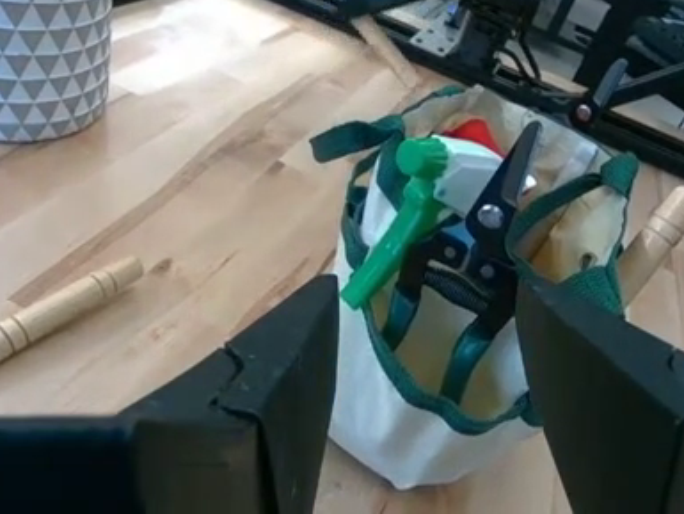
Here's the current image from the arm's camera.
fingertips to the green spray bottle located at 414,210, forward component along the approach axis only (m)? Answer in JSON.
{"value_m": 0.110}

